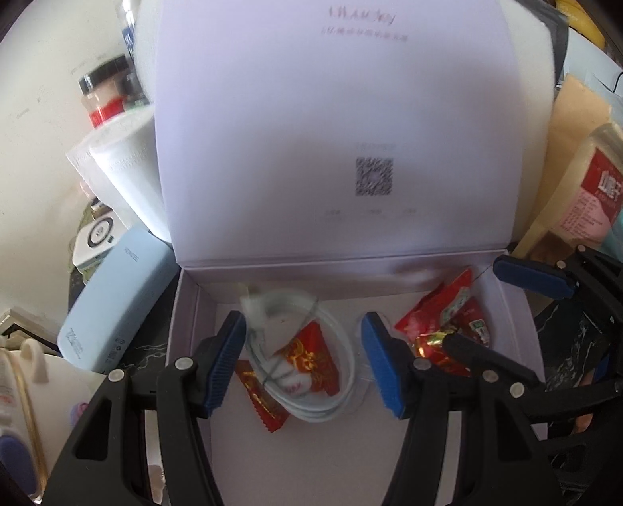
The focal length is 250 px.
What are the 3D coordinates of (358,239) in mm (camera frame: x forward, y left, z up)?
(126, -25, 7)

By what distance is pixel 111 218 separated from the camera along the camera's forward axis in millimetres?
201

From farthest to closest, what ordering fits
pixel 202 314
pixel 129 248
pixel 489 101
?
pixel 129 248
pixel 202 314
pixel 489 101

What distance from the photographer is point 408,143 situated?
0.105 m

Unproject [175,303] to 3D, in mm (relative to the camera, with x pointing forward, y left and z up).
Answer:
(117, 74, -28)

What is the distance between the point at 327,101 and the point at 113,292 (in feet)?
0.668

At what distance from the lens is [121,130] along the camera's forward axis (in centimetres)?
10.0

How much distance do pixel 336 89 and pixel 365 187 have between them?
4.9cm

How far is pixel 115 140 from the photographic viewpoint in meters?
0.095

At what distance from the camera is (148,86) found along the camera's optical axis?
0.100 m

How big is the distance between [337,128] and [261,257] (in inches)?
2.99

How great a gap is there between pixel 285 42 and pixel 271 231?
0.314 ft

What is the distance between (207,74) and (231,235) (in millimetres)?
84

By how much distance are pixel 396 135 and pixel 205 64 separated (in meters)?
0.100

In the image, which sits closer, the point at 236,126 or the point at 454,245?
the point at 236,126

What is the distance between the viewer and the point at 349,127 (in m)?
0.101

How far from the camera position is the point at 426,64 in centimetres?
8.6

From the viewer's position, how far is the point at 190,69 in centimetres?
8.4

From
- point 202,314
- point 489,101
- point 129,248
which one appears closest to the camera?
point 489,101

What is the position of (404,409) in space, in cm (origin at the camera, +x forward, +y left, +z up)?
(5.7, -2.7, -4.6)

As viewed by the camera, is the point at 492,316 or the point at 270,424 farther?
the point at 492,316

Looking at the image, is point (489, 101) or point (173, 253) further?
point (173, 253)

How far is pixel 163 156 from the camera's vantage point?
10.2 cm
